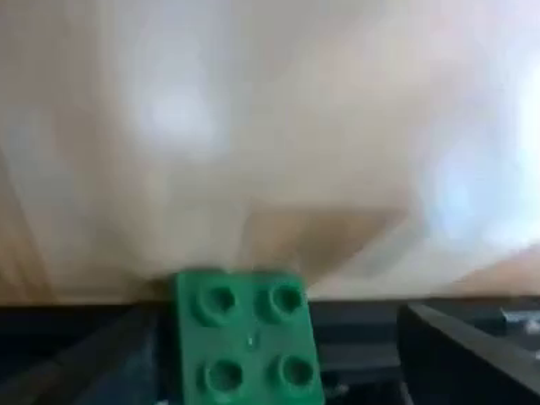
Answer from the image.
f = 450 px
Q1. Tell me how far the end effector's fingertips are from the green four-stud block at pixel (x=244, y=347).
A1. approx. 1.6 cm

